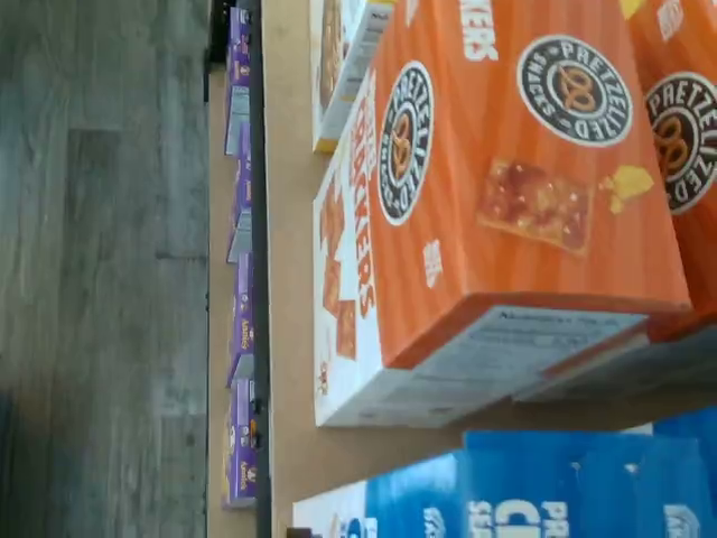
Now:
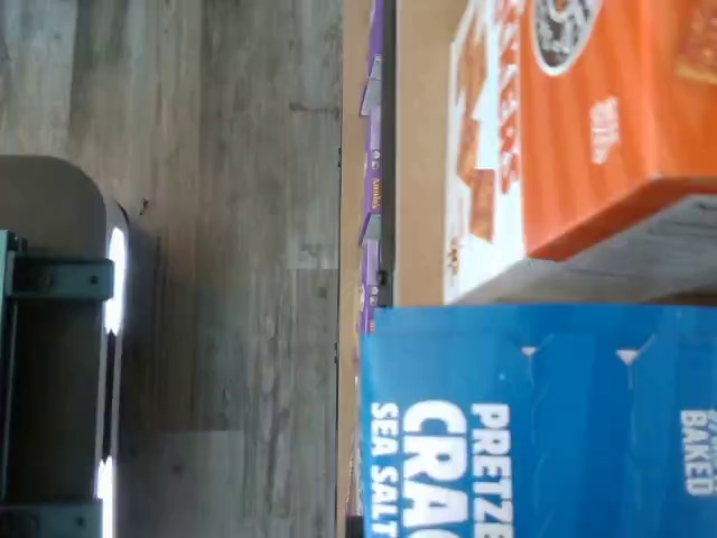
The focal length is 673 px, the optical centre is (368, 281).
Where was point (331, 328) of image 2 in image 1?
[198, 478]
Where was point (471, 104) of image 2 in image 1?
[333, 249]
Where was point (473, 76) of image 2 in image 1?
[334, 227]
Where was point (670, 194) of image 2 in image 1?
[480, 306]
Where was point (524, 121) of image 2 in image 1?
[376, 259]
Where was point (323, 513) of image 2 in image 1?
out of view
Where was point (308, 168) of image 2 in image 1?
[175, 314]
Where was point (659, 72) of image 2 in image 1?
[464, 222]
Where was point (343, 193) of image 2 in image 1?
[211, 337]
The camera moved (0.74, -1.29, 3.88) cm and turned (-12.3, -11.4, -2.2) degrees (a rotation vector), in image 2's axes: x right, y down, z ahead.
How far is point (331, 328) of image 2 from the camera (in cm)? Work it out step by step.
Same point in image 1: (198, 478)
Lens distortion: small
Without the rotation = (198, 478) rotated by (12.3, 11.4, 2.2) degrees = (335, 321)
Disparity in y = 321 - 328 = -7 px, too small to triangulate
Depth by eye ~ 105.0 cm
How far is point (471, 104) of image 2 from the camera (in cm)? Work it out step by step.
Same point in image 1: (333, 249)
Lens distortion: small
Without the rotation = (333, 249) rotated by (12.3, 11.4, 2.2) degrees = (473, 100)
Disparity in y = 100 - 104 = -4 px, too small to triangulate
Depth by eye ~ 28.6 cm
